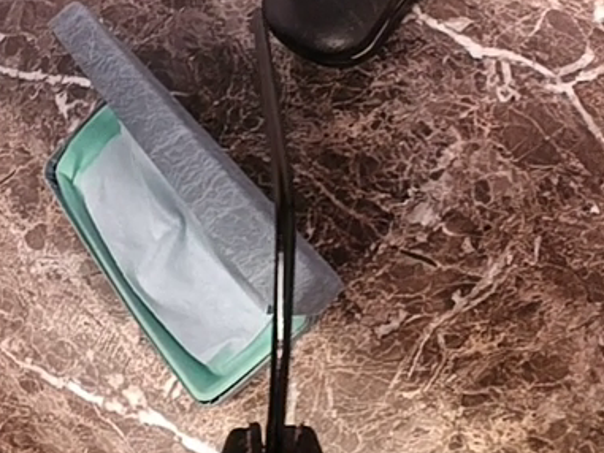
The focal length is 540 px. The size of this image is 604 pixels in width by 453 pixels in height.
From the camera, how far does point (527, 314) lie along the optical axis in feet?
0.711

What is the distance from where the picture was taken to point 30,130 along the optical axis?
304mm

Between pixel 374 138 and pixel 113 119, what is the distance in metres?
0.138

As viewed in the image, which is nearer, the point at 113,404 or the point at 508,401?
the point at 508,401

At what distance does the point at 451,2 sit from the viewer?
24.8 cm

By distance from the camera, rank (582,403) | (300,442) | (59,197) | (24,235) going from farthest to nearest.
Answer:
(24,235)
(59,197)
(582,403)
(300,442)

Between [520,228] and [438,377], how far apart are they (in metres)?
0.072

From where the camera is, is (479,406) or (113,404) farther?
(113,404)

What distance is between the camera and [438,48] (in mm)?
246

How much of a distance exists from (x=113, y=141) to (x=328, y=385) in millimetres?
166

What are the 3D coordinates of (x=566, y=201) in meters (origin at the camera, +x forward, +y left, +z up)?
(0.220, -0.116, 0.009)

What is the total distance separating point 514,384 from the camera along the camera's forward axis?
213 mm

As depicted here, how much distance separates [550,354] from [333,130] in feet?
0.463

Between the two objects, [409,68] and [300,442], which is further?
[409,68]

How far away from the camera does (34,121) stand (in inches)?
11.99

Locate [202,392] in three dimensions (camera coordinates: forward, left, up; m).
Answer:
(0.229, 0.043, -0.073)

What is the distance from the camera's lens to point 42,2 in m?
0.324

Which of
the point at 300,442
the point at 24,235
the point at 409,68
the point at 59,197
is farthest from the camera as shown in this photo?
the point at 24,235

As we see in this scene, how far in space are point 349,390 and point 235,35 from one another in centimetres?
18.8

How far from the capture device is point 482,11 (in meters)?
0.243

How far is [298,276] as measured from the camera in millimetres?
163

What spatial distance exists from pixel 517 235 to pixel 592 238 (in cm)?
3.4

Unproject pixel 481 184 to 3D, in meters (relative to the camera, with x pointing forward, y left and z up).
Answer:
(0.231, -0.079, 0.018)
